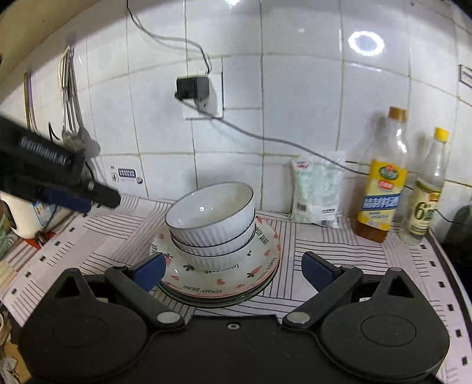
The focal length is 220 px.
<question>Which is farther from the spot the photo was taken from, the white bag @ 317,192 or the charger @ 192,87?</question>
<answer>The white bag</answer>
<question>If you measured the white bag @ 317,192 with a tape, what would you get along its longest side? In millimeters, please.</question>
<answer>131 mm</answer>
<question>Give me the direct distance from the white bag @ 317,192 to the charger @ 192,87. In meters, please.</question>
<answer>0.297 m</answer>
